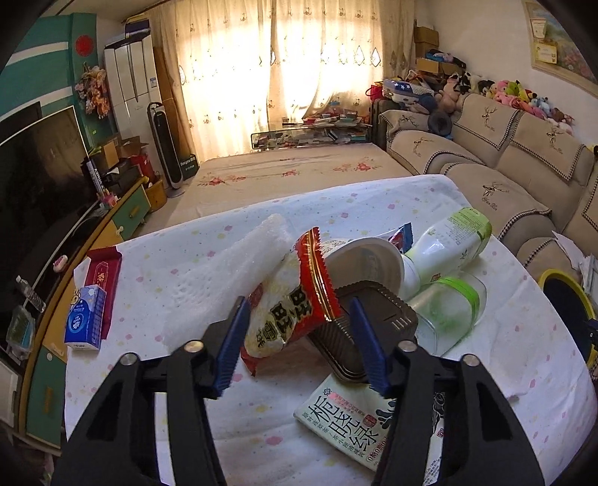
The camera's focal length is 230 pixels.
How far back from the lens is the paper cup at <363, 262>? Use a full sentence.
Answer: Looking through the camera, the paper cup at <363, 262> is about 15.1 cm away.
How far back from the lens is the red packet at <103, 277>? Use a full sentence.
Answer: Looking through the camera, the red packet at <103, 277> is about 22.0 cm away.
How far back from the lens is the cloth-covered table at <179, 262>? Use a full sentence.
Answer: Looking through the camera, the cloth-covered table at <179, 262> is about 24.4 cm away.
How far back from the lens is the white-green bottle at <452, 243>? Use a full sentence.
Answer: Looking through the camera, the white-green bottle at <452, 243> is about 18.3 cm away.
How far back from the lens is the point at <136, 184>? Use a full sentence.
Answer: Looking through the camera, the point at <136, 184> is about 149.7 cm away.
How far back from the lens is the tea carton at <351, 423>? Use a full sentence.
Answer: Looking through the camera, the tea carton at <351, 423> is about 10.3 cm away.
